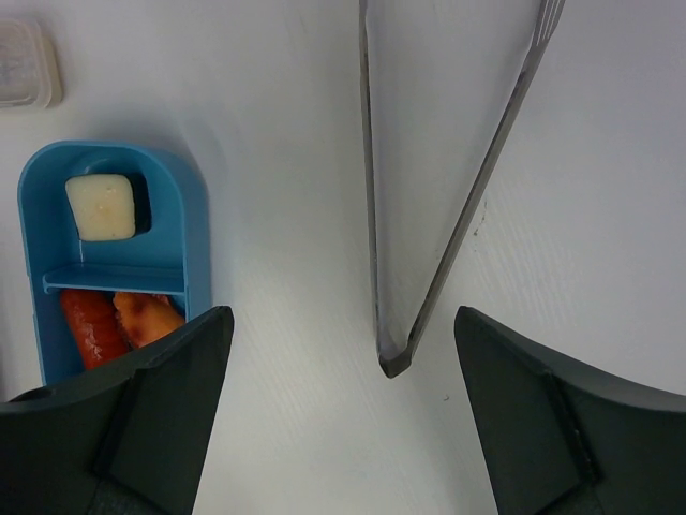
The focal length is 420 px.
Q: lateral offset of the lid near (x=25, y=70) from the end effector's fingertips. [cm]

left 19.5

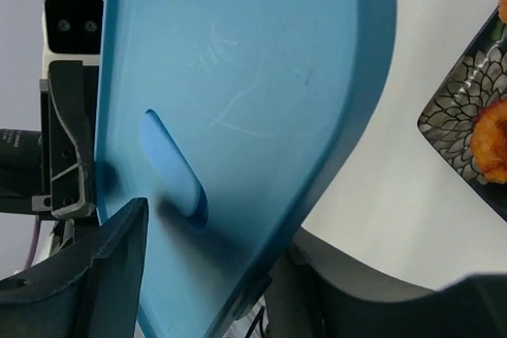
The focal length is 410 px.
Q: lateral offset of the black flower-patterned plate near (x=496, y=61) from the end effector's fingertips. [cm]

right 28.7

